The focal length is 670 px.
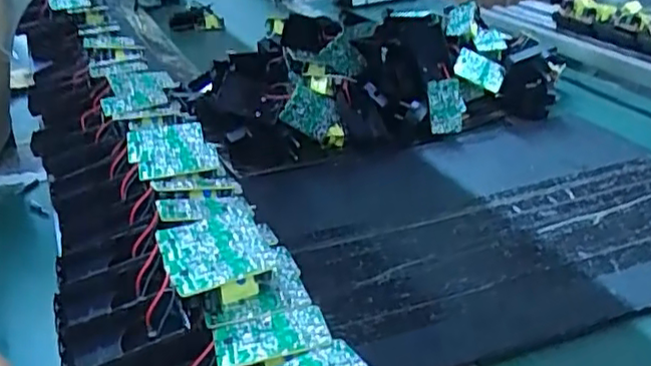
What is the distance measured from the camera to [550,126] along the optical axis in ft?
2.798

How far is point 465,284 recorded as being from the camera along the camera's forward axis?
553 millimetres

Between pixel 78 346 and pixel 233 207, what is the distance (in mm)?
137

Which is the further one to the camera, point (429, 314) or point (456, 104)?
point (456, 104)

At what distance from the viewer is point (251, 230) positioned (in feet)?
1.419

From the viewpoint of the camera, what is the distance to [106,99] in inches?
26.21

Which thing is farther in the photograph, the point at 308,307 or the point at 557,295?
the point at 557,295

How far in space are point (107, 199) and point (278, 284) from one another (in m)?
0.174

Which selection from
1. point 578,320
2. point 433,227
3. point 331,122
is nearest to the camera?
point 578,320

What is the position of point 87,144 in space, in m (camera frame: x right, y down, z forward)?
(-0.221, -0.035, 0.612)

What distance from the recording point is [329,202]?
66.8cm

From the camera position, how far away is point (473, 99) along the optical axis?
2.871ft

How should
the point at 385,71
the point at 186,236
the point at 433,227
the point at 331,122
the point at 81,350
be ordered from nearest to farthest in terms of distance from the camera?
the point at 81,350 < the point at 186,236 < the point at 433,227 < the point at 331,122 < the point at 385,71

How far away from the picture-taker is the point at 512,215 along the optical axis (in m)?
0.659

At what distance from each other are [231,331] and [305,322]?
0.142 ft

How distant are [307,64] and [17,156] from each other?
1.332 ft

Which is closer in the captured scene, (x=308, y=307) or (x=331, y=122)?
(x=308, y=307)

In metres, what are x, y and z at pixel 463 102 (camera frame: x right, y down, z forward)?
(0.172, -0.100, 0.840)

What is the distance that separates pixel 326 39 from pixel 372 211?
0.258 metres

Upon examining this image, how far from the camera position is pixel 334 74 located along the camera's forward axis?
2.673ft

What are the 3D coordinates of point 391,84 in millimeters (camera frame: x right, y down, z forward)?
(84, -125, 854)

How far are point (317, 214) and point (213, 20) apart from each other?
811mm

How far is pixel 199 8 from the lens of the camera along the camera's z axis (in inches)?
50.08
